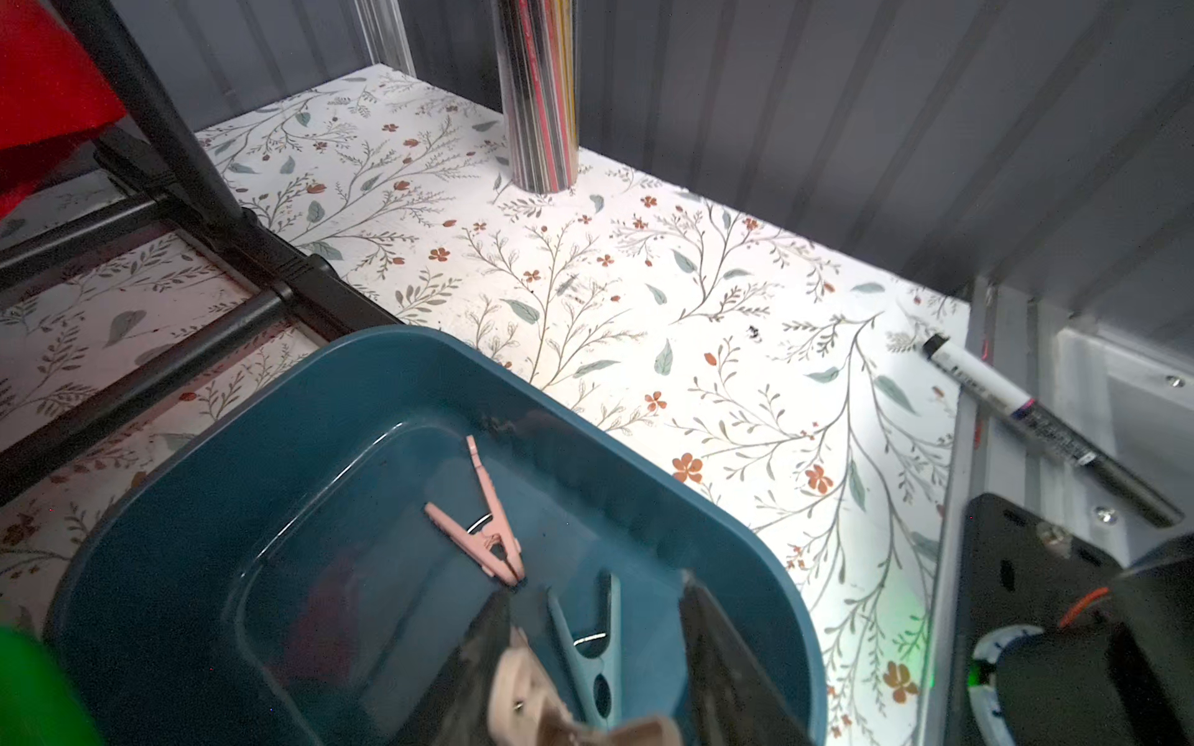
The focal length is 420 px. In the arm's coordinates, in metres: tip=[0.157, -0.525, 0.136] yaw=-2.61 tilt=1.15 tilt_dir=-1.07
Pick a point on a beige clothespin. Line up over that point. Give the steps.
Beige clothespin: pixel (516, 684)
Spot straight below the gripper: (582, 666)
Error right in the picture ~ -0.016 m
Error up in the picture ~ -0.014 m
Picture right, in the arm's axes = (cos(yaw), sin(yaw)) = (cos(-2.61), sin(-2.61)) = (-0.862, -0.507)
Picture up, in the arm's axes = (-sin(yaw), cos(yaw)) = (0.507, -0.862)
Move = error right * picture right + error up * picture up = -0.016 * (-0.862, -0.507) + (-0.014) * (0.507, -0.862) = (0.007, 0.020) m
New position = tip + move = (0.157, -0.525) + (0.007, 0.020) = (0.164, -0.505) m
Length of the move = sqrt(0.007**2 + 0.020**2) = 0.021 m
Lined up to begin with (within 0.02 m)? 0.021 >= 0.02, so no
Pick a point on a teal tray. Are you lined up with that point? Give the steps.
Teal tray: pixel (647, 470)
Spot straight below the gripper: (582, 666)
Error right in the picture ~ 0.024 m
Error up in the picture ~ 0.059 m
Picture right, in the arm's axes = (cos(yaw), sin(yaw)) = (cos(-2.61), sin(-2.61)) = (-0.862, -0.507)
Picture up, in the arm's axes = (-sin(yaw), cos(yaw)) = (0.507, -0.862)
Move = error right * picture right + error up * picture up = 0.024 * (-0.862, -0.507) + 0.059 * (0.507, -0.862) = (0.009, -0.063) m
New position = tip + move = (0.157, -0.525) + (0.009, -0.063) = (0.166, -0.588) m
Length of the move = sqrt(0.009**2 + (-0.063)**2) = 0.064 m
Lined up (within 0.02 m)? 0.064 >= 0.02, so no
